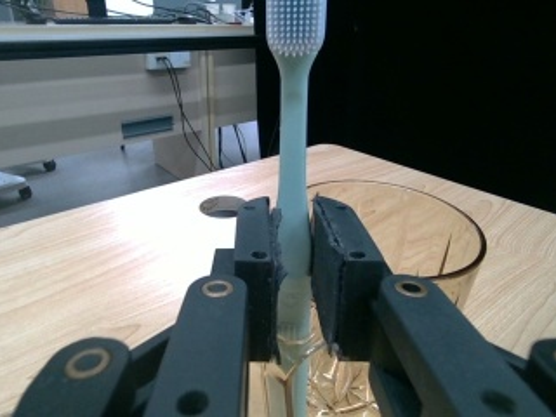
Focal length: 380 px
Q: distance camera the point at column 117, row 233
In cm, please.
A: 32.5 centimetres
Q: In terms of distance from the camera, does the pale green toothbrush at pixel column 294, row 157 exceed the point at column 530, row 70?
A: no
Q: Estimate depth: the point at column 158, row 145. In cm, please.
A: 206.1 centimetres
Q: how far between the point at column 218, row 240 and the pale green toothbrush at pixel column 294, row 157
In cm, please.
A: 23.6 centimetres
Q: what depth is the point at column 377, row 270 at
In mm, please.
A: 78 millimetres
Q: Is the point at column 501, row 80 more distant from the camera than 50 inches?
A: no
